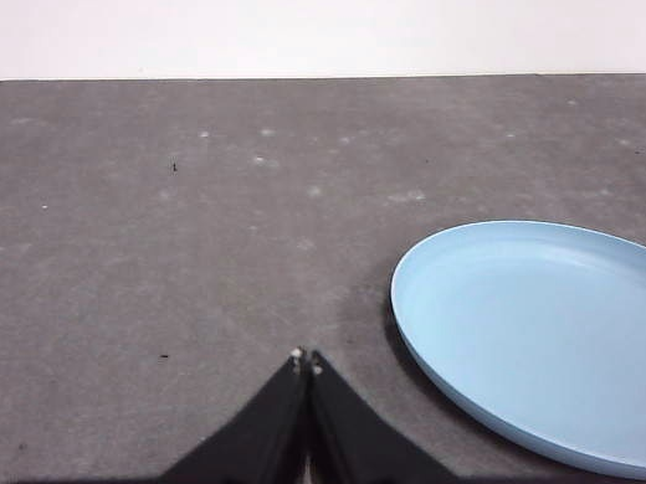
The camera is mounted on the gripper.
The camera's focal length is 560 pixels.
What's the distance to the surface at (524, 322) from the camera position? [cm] Around 33.3 centimetres
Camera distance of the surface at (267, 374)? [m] Around 0.288 metres
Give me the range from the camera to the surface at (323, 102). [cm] Around 68.0 centimetres
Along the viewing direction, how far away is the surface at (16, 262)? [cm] Around 35.8 centimetres
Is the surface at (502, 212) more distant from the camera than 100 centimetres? No
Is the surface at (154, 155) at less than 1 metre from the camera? Yes
